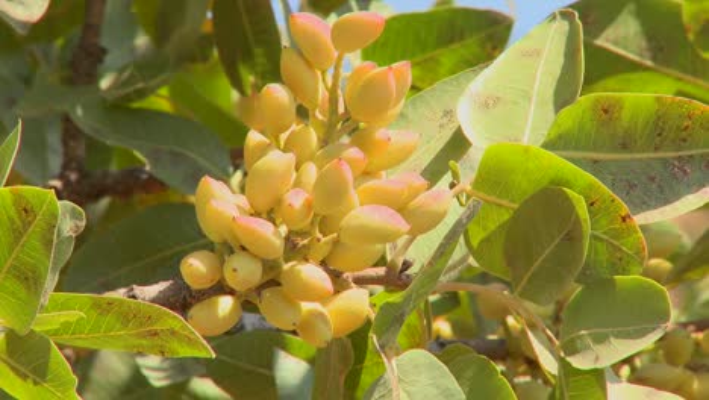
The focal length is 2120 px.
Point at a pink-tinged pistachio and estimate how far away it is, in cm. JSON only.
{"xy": [371, 226], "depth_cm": 68.1}
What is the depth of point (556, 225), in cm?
71.8
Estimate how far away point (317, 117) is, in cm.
74.1
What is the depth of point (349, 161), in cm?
70.3
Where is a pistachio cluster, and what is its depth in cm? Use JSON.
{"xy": [311, 188], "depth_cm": 70.1}
